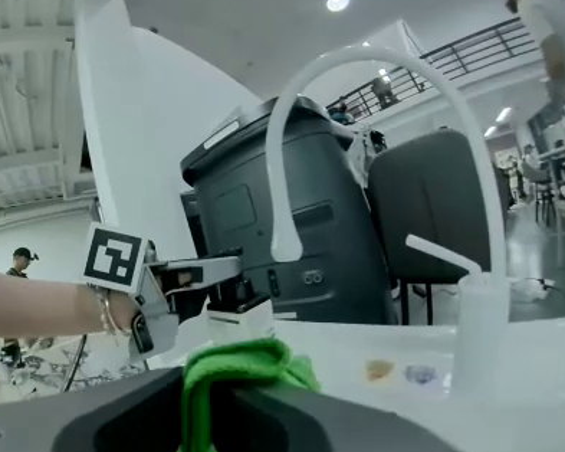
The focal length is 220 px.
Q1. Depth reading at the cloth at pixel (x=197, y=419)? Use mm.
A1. Looks like 67 millimeters.

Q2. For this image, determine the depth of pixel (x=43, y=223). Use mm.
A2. The camera is 2005 millimeters from pixel (x=43, y=223).

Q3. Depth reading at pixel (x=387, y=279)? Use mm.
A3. Around 667 millimeters.

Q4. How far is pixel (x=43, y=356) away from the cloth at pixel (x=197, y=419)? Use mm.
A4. Somewhere around 910 millimeters.

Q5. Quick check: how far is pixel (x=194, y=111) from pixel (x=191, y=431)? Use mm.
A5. I get 2574 millimeters.

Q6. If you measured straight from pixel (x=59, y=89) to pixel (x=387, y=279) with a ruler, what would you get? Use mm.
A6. Somewhere around 2650 millimeters.

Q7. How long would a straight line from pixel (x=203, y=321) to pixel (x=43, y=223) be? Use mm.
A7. Straight line: 3561 millimeters.

